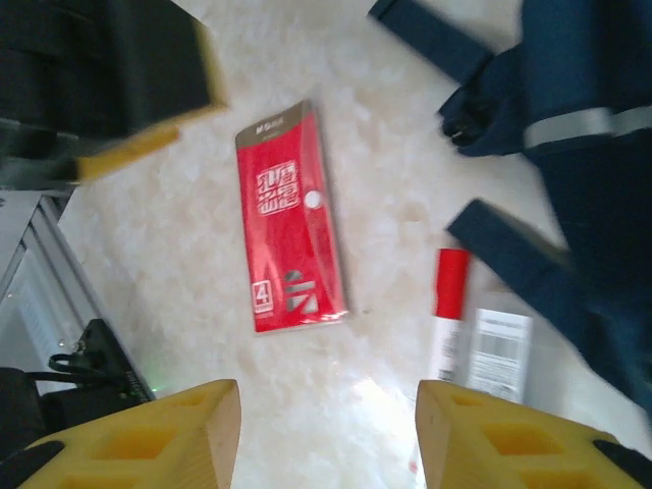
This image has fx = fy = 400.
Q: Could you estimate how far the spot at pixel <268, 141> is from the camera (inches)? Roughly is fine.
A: I'd estimate 12 in.
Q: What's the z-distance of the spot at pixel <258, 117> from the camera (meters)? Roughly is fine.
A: It's roughly 0.33 m from the lens.
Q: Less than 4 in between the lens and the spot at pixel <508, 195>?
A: no
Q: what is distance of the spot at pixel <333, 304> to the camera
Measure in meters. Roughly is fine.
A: About 0.27 m from the camera.
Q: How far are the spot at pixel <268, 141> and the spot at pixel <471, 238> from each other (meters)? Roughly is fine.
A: The distance is about 0.17 m.
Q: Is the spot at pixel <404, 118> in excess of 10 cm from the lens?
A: yes
